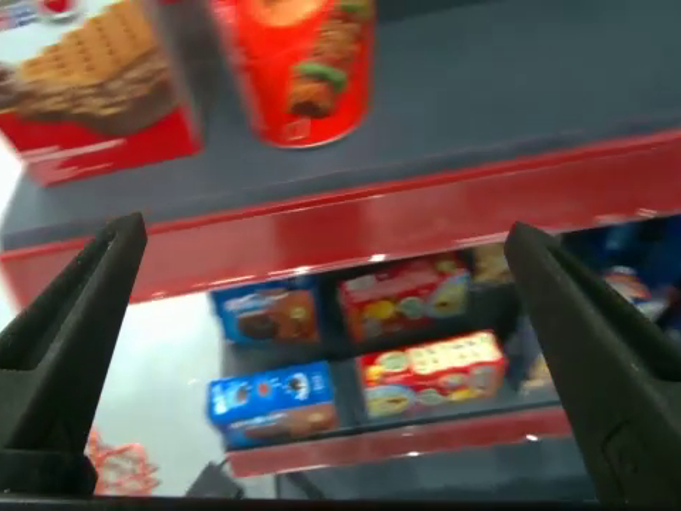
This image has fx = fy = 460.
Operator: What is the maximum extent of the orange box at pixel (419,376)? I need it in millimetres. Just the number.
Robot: 155
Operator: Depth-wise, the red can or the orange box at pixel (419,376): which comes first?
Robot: red can
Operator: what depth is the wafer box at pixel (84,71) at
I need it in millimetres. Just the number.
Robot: 214
